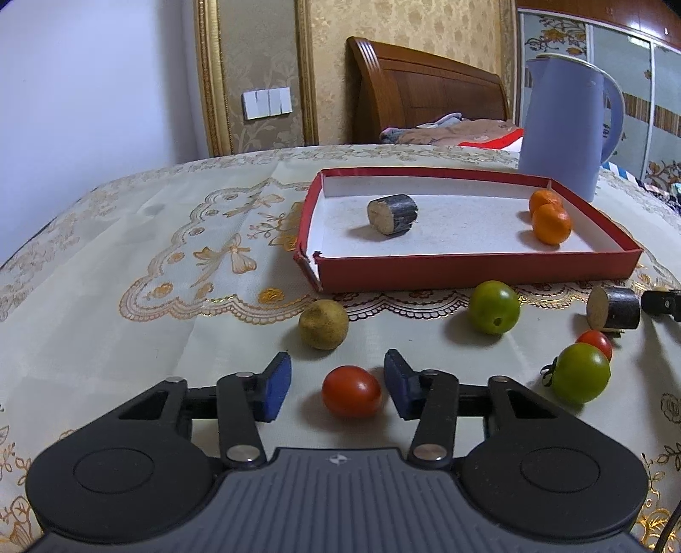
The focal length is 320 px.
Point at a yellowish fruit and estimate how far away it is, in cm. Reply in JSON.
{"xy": [322, 323], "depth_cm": 17.4}
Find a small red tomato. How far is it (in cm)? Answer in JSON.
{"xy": [351, 392], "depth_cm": 13.8}
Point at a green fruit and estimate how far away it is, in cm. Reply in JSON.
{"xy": [495, 304], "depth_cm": 17.3}
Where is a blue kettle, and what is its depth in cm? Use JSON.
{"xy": [566, 148], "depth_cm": 36.4}
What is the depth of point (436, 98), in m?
1.40
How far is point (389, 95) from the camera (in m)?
1.15
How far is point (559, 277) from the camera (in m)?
0.22
